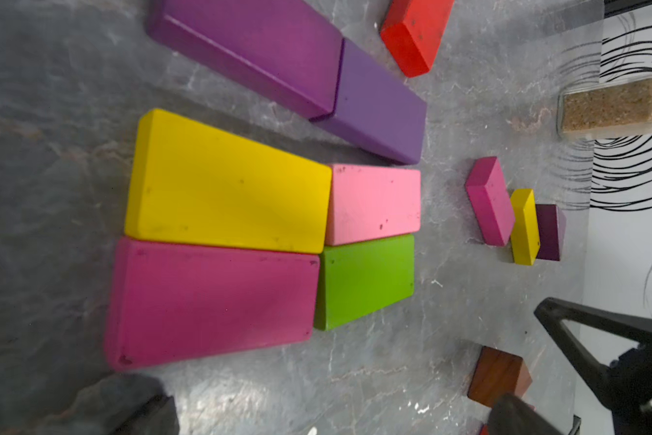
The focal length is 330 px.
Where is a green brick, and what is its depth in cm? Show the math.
Position in the image: (364, 278)
Edge pixels: (358, 242), (369, 314)
Apparent span = √((369 − 358)² + (314 − 242)²) = 73 px
Real span ≈ 3.0 cm
Depth = focal length × real span ÷ apparent span = 330 × 3.0 ÷ 73 = 13.6 cm
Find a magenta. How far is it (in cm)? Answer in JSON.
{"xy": [210, 298], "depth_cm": 9.0}
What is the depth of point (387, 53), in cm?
16.2
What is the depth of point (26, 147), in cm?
7.3
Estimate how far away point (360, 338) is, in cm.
15.9
